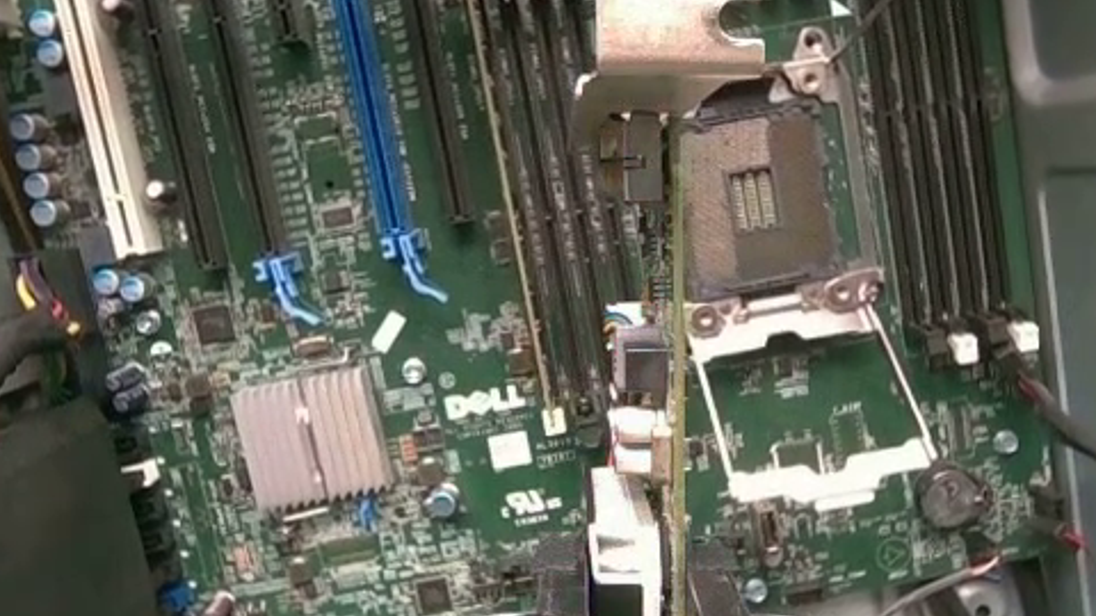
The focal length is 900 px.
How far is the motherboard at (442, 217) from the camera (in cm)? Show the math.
True size ≈ 30.3 cm
Opposite edges: (91, 285), (1008, 109)
Size in the image = √((1008 - 91)² + (285 - 109)²) = 934 px
Depth = focal length · true size / size in the image = 900 · 30.3 / 934 = 29.2 cm
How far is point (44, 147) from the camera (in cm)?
28.2
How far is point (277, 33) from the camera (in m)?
0.28
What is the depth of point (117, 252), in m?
0.28
